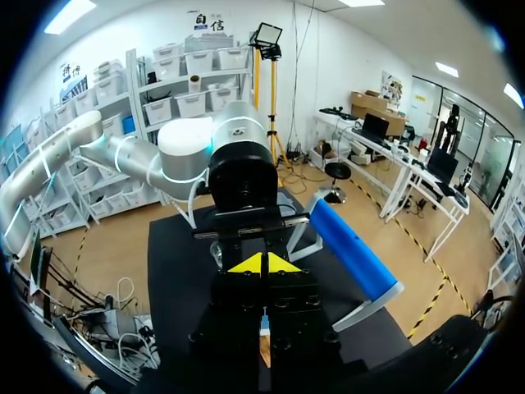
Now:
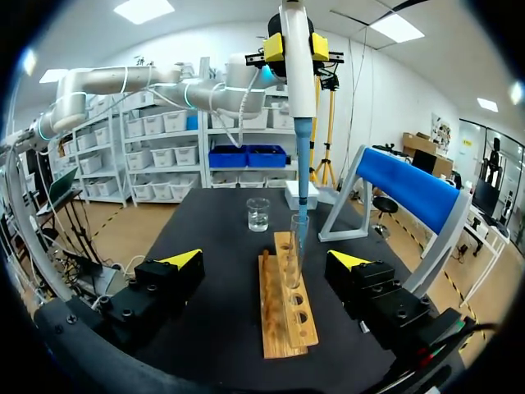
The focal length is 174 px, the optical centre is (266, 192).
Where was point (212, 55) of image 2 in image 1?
[139, 45]
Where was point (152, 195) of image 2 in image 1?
[110, 208]
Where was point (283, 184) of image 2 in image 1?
hidden
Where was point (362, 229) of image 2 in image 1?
[317, 244]
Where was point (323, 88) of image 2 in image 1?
[264, 58]
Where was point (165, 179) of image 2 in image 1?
[117, 187]
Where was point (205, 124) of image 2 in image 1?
[142, 123]
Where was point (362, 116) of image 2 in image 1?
[306, 80]
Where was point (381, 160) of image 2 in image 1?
[332, 221]
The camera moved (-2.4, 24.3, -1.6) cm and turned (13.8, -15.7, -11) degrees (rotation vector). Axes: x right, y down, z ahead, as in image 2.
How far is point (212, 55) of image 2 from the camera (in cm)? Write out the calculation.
Same point in image 1: (139, 45)
Lens distortion: too large to triangulate
Depth ≈ 174.9 cm
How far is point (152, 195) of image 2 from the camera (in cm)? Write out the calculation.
Same point in image 1: (110, 208)
Lens distortion: too large to triangulate
Depth ≈ 195.4 cm
